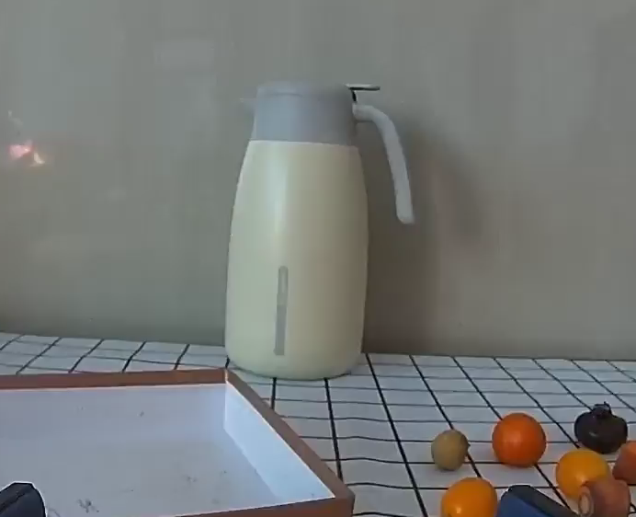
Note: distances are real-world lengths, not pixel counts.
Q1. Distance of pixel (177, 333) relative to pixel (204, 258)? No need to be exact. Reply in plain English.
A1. That's roughly 9 centimeters.

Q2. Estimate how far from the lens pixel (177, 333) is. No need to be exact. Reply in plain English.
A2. I'd say 77 centimeters.

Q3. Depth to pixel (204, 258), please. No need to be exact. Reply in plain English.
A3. 77 centimeters, roughly.

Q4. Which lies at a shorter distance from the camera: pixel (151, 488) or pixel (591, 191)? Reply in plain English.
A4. The nearer one is pixel (151, 488).

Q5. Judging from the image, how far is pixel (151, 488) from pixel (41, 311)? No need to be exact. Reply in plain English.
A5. 44 centimeters

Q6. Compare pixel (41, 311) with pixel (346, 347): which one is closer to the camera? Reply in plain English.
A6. Pretty sure it's pixel (346, 347).

